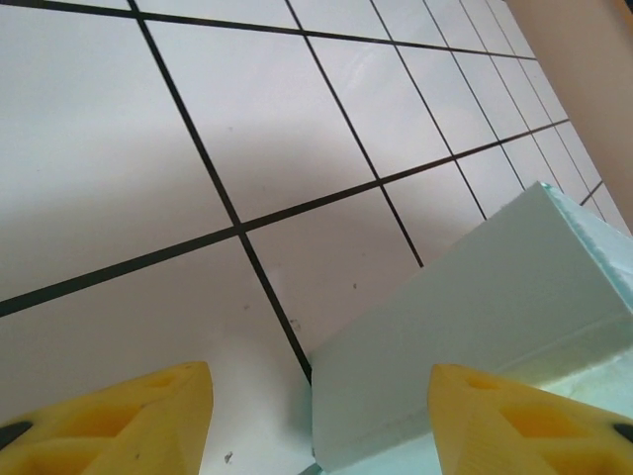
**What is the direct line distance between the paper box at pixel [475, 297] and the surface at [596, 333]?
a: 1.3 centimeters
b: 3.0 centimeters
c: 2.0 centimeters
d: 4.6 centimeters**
b

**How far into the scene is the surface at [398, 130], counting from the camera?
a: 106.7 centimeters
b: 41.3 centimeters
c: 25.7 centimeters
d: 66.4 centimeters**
c

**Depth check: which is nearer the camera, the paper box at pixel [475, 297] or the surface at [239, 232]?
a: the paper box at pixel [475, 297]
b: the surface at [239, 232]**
a

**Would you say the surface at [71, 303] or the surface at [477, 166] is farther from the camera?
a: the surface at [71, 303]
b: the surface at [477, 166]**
b

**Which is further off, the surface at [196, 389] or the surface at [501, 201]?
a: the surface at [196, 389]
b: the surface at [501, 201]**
b

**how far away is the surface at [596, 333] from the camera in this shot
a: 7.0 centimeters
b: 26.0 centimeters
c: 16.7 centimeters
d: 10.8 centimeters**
a

